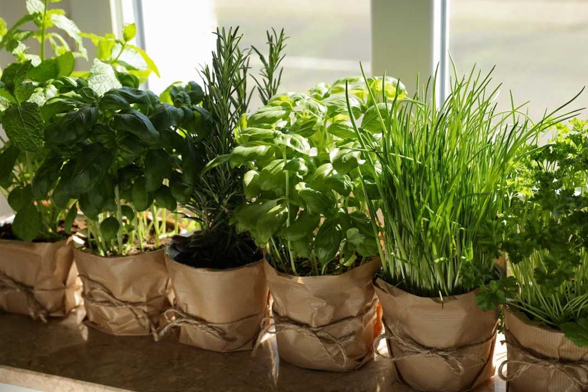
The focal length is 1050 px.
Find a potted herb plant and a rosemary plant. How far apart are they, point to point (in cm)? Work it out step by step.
Potted herb plant: pixel (216, 203), depth ≈ 117.3 cm
Rosemary plant: pixel (220, 143), depth ≈ 116.1 cm
Offset across the image ≈ 6.6 cm
Depth offset = 117.3 - 116.1 = 1.2 cm
Distance = √(offset across the image² + depth offset²) = √(6.6² + 1.2²) = 6.7 cm
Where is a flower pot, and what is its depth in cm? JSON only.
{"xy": [438, 338], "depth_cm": 106.1}
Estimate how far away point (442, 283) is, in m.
1.06
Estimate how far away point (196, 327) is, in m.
1.20
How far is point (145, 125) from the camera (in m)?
1.08
